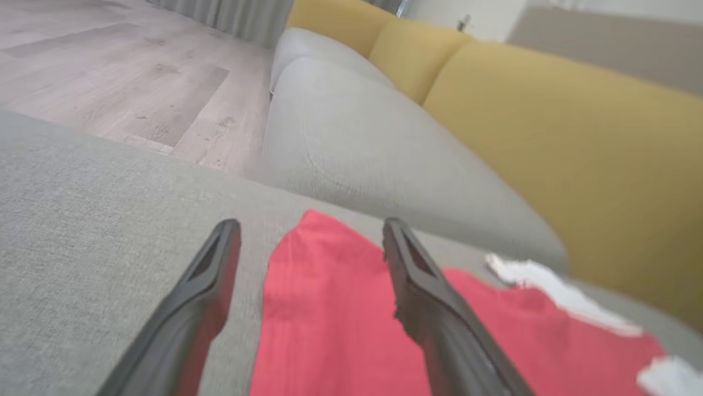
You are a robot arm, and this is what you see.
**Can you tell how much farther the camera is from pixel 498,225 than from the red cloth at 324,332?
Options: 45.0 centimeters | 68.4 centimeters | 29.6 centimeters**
45.0 centimeters

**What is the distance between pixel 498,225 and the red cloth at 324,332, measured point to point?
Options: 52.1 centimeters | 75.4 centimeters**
52.1 centimeters

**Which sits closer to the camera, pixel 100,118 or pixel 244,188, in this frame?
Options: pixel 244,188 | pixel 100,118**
pixel 244,188

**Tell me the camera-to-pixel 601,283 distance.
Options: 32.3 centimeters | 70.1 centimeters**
70.1 centimeters

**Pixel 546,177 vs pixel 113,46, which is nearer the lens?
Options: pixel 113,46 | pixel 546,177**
pixel 546,177

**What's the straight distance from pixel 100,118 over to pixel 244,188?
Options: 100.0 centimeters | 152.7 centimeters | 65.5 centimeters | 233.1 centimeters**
100.0 centimeters

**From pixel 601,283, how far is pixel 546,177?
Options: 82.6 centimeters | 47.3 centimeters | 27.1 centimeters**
27.1 centimeters

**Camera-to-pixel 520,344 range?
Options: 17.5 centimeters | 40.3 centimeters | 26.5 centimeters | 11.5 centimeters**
26.5 centimeters

